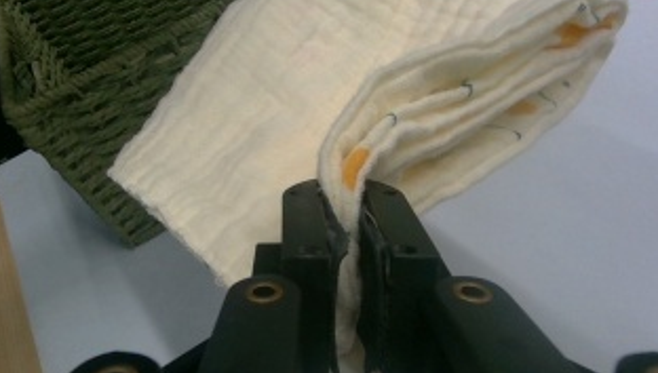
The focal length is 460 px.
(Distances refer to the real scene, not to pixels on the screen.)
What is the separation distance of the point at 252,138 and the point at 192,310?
0.457 ft

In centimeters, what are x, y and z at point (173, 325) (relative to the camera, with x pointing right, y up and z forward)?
(-8.8, -7.9, 25.5)

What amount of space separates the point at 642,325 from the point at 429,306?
0.646 feet

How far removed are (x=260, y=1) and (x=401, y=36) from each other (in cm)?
6.7

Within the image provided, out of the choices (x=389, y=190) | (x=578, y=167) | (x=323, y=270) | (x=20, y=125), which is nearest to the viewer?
(x=323, y=270)

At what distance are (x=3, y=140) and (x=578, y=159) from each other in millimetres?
1243

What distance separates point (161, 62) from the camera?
0.230 metres

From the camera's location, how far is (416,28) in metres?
0.162

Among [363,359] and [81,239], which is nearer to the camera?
[363,359]

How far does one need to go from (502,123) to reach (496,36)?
0.102 feet

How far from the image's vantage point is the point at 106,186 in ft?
0.833

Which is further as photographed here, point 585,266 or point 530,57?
point 585,266

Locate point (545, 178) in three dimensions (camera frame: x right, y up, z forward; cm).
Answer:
(12.6, 0.5, 27.7)

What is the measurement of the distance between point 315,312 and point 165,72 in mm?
193

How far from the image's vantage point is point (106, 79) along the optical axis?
0.219 m

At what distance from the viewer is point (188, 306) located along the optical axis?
261mm

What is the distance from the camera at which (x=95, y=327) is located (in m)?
0.262

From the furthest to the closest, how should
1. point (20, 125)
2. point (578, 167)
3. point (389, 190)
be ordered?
point (578, 167), point (20, 125), point (389, 190)

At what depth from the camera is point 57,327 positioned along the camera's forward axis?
26.7cm

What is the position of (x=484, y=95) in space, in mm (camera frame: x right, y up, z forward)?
(42, 25, 130)

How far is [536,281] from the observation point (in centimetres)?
23.8

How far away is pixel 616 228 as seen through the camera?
0.249 meters

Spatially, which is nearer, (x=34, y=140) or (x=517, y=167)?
(x=34, y=140)
